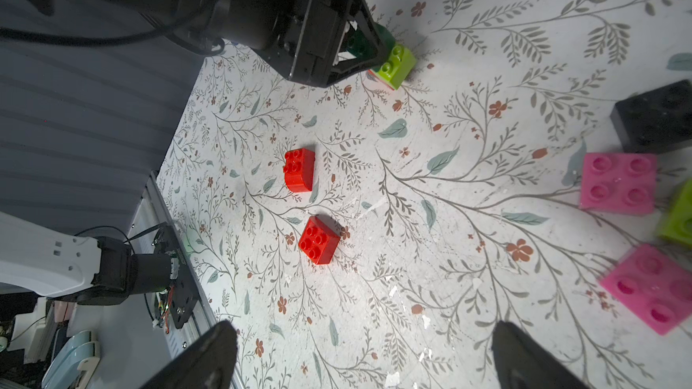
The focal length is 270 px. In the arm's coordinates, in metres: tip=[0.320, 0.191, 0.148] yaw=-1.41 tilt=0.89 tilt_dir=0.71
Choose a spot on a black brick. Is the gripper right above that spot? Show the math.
Black brick: at (662, 115)
Going straight down, the gripper lands at: (466, 297)
Gap right in the image ~ 0.122 m
Gap up in the image ~ 0.100 m
Image right, in the arm's axes = (cos(yaw), sin(yaw)) = (cos(-1.41), sin(-1.41)) = (0.160, -0.987)
Image up, in the arm's axes = (-sin(yaw), cos(yaw)) = (0.987, 0.160)
Move = gap right * image right + gap up * image up = 0.122 * (0.160, -0.987) + 0.100 * (0.987, 0.160) = (0.118, -0.104) m
Goal = tip + move = (0.320, 0.191) + (0.118, -0.104) = (0.438, 0.087) m
Distance to move = sqrt(0.118**2 + (-0.104)**2) = 0.157 m
Lined up (within 0.02 m)? 0.157 >= 0.02, so no
